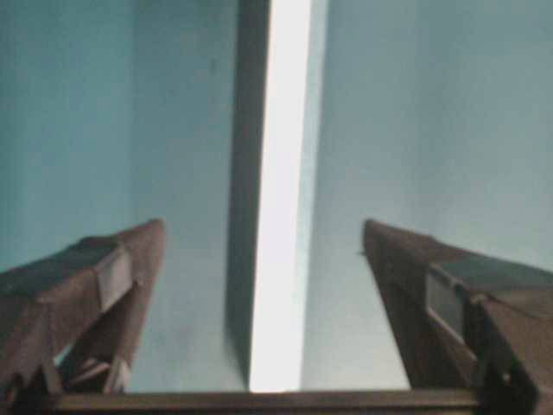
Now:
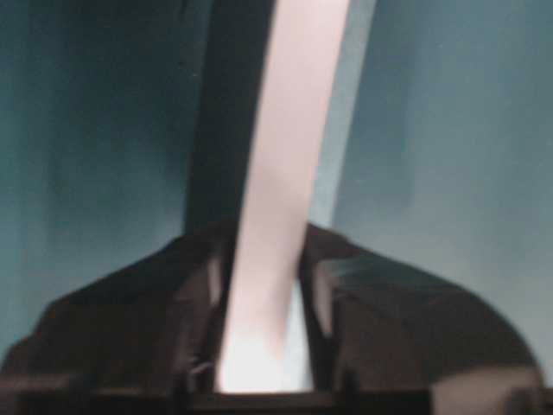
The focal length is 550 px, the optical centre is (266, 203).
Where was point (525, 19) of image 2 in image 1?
[422, 54]
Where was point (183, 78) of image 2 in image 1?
[219, 110]
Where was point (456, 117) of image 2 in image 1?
[388, 117]
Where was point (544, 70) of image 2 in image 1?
[439, 83]
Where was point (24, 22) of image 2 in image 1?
[124, 87]
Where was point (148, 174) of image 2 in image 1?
[202, 170]
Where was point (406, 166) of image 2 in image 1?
[360, 151]
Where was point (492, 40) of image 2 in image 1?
[403, 68]
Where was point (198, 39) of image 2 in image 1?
[225, 86]
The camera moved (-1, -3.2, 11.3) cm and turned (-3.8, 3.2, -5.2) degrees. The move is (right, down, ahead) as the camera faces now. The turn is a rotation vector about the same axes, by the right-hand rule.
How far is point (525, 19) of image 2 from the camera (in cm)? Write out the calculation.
Match in image 1: (422, 54)
Lens distortion: small
With the camera's turn undone = (422, 54) rotated by (3.8, -3.2, 5.2) degrees = (407, 30)
Disparity in x = 407 - 525 = -118 px
Pixels from centre = 407 - 266 = 141 px
Depth = (focal length * move right - pixels from centre * move ahead) / disparity = (550 * (-1) - 141 * 11.3) / (-118) = (-550 - 1593.3) / (-118) = -2143.3 / (-118) = 18.2 cm
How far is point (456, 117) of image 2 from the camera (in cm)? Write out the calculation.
Match in image 1: (388, 117)
Lens distortion: small
With the camera's turn undone = (388, 117) rotated by (3.8, -3.2, 5.2) degrees = (366, 91)
Disparity in x = 366 - 456 = -90 px
Pixels from centre = 366 - 266 = 100 px
Depth = (focal length * move right - pixels from centre * move ahead) / disparity = (550 * (-1) - 100 * 11.3) / (-90) = (-550 - 1130) / (-90) = -1680 / (-90) = 18.7 cm
